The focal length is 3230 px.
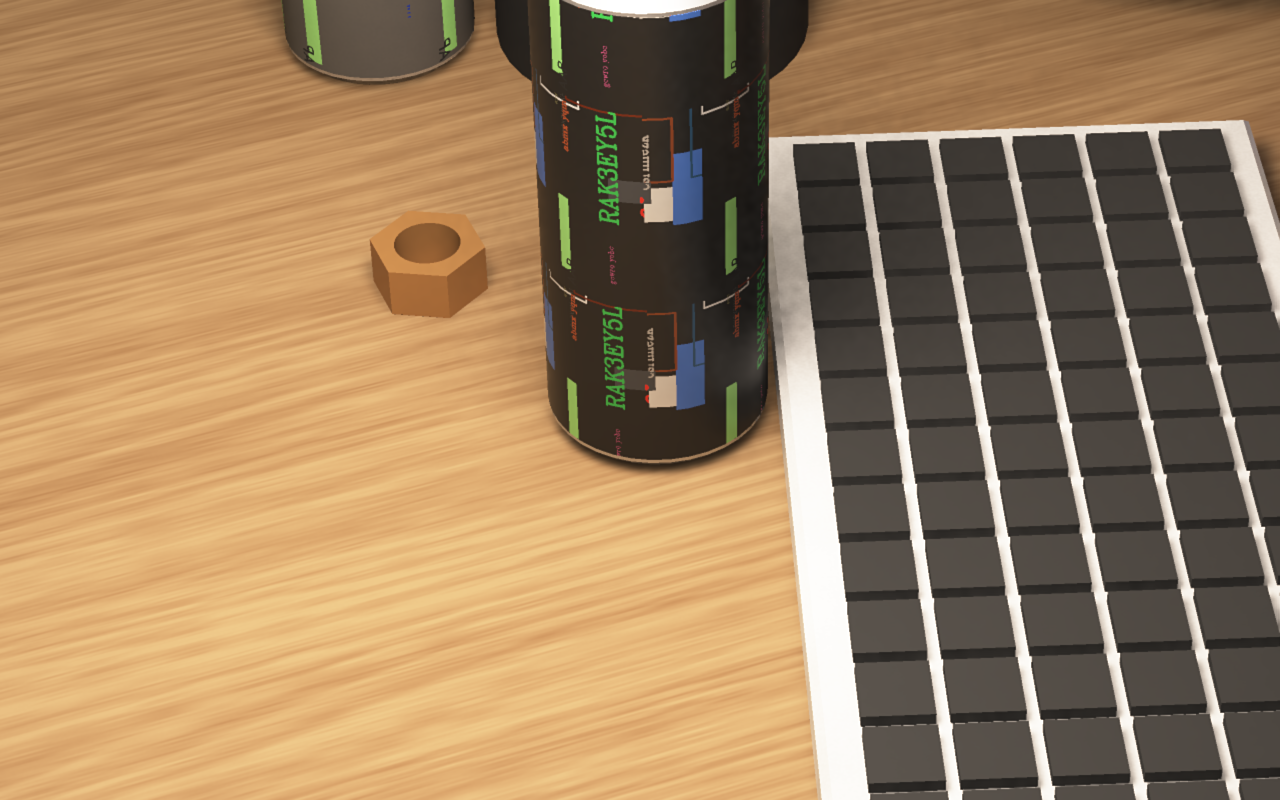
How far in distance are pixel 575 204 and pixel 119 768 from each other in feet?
0.521

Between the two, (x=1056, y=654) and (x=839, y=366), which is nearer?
(x=1056, y=654)

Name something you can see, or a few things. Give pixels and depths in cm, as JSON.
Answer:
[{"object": "nut", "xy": [429, 264], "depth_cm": 80.6}]

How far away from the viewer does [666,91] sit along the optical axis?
0.693 m

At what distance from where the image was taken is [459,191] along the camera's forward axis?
0.852 meters

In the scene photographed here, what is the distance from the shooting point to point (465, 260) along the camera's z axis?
2.647 feet

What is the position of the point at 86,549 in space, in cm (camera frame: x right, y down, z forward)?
(-12.8, 3.5, 74.8)

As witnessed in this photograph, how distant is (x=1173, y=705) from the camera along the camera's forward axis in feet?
2.229

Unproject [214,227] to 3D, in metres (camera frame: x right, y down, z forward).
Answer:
(-0.111, -0.045, 0.842)

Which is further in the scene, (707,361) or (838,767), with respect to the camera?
(707,361)

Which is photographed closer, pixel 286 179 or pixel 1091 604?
pixel 1091 604

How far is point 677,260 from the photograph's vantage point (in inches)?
28.46

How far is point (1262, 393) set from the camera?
2.480ft

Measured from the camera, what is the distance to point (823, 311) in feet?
2.568

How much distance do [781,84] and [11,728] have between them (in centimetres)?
29.8

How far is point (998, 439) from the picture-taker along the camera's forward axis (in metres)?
0.745

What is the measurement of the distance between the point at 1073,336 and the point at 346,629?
7.42 inches
